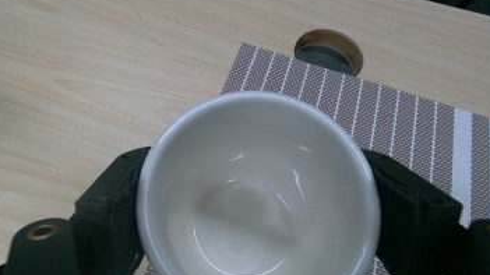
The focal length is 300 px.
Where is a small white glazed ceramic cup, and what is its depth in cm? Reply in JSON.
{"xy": [257, 203], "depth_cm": 10.3}
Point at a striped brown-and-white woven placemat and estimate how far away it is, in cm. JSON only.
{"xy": [416, 131], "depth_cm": 19.5}
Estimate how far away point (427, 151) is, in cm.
18.9
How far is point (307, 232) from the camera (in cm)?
9.4
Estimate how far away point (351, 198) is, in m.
0.084
